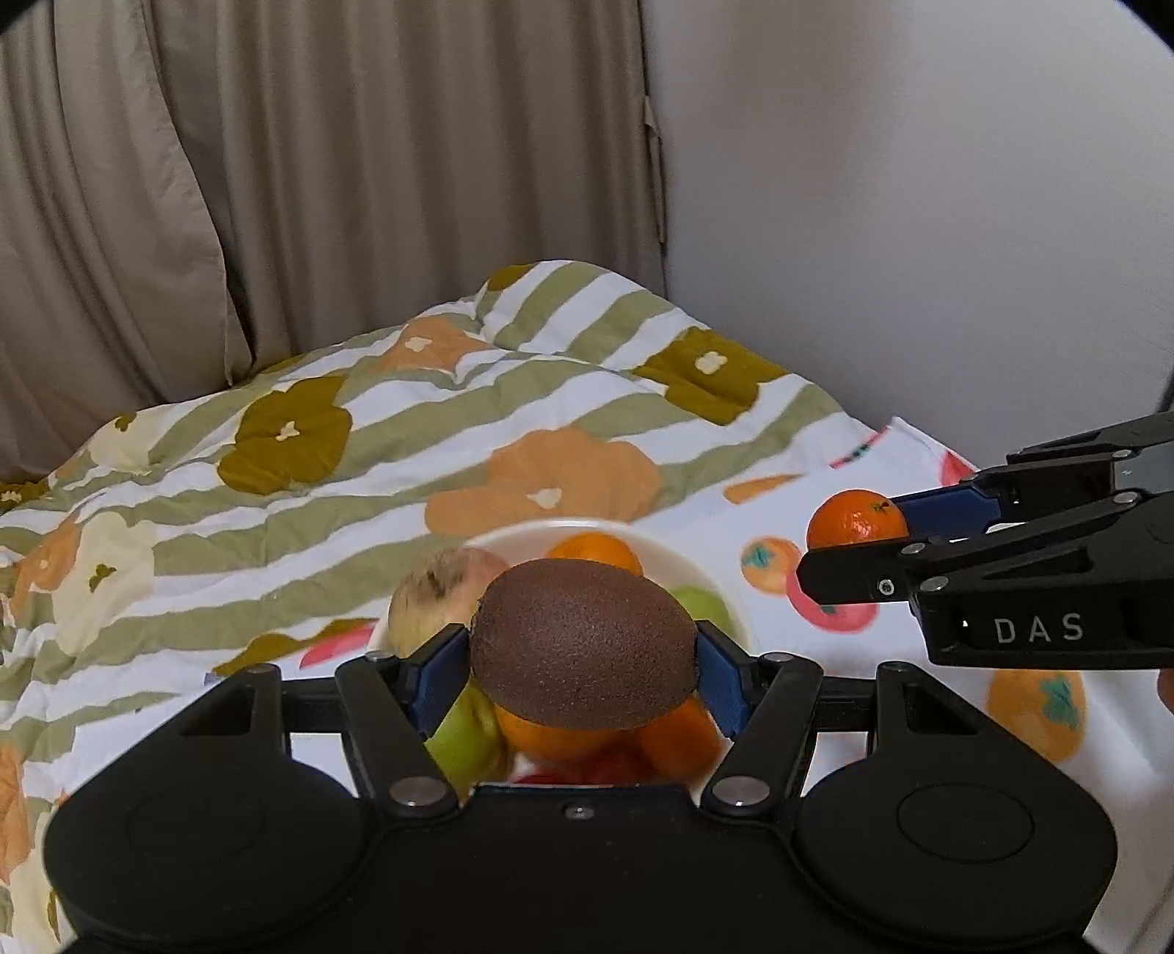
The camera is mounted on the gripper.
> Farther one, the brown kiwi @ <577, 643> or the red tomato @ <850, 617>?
The red tomato
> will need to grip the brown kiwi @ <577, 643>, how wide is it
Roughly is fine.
6 cm
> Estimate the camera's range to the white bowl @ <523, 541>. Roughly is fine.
33 cm
